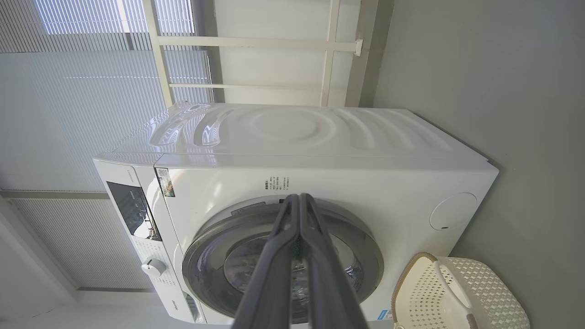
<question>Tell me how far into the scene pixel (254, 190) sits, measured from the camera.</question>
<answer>16.5 in from the camera.</answer>
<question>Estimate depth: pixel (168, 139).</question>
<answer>About 18.7 in from the camera.</answer>
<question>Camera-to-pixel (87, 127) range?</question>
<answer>About 46.8 in.</answer>
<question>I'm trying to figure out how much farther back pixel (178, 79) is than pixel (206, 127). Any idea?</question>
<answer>21.4 in.</answer>
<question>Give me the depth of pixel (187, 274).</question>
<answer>The depth is 18.3 in.</answer>
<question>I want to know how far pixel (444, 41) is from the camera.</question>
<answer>Its depth is about 23.0 in.</answer>
